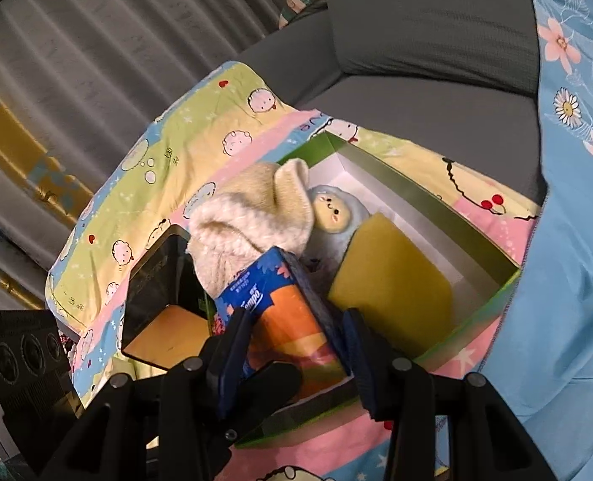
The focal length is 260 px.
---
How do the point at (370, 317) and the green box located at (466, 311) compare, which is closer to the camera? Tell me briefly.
The point at (370, 317) is closer to the camera.
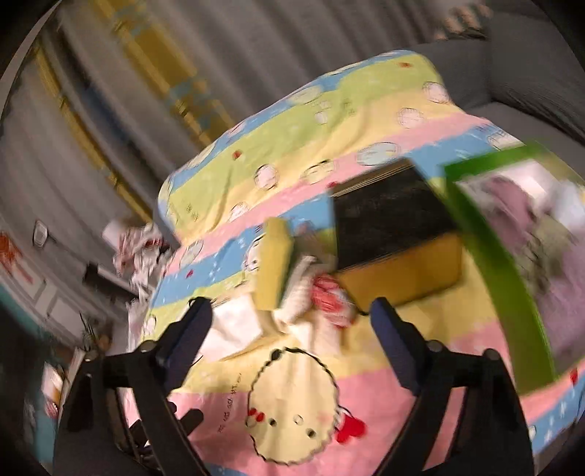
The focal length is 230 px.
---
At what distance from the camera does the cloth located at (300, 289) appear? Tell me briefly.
23.7 cm from the camera.
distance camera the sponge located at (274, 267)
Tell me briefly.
22.9 cm, roughly.
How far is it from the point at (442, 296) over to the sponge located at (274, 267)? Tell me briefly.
Roughly 18.4 cm.
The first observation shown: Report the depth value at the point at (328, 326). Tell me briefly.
It's about 10.9 cm away.
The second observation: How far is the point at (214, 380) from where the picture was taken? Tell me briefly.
Roughly 27.8 cm from the viewpoint.
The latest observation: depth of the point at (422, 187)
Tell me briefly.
Around 19.4 cm.
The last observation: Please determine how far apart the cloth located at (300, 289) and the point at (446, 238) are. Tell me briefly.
About 15.5 cm, straight-line.
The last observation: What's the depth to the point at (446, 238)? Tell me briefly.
I'd estimate 15.1 cm.
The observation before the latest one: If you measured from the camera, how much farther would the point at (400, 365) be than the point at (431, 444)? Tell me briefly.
Estimated 3.1 cm.
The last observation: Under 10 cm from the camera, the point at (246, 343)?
no
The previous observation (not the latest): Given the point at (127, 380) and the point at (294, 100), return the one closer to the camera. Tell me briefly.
The point at (127, 380) is closest.
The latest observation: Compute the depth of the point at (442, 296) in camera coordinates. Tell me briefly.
I'd estimate 19.7 cm.
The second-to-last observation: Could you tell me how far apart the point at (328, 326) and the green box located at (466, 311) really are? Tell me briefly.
13.4 cm or so.
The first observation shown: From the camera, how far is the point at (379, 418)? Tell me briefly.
The camera is 6.0 cm from the point at (379, 418).
